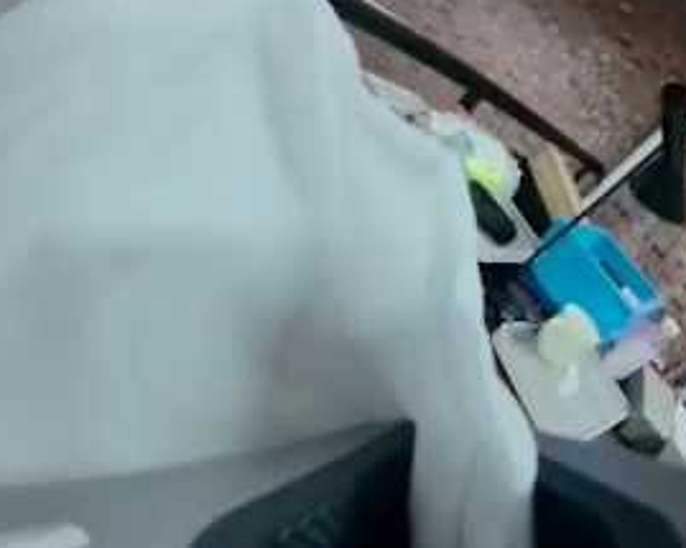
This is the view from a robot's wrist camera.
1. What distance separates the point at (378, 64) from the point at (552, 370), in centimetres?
434.9 centimetres
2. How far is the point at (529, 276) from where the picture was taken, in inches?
32.5 inches
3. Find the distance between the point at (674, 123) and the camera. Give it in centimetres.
39.4 centimetres
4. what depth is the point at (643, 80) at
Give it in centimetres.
192.7 centimetres
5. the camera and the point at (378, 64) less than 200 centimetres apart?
No
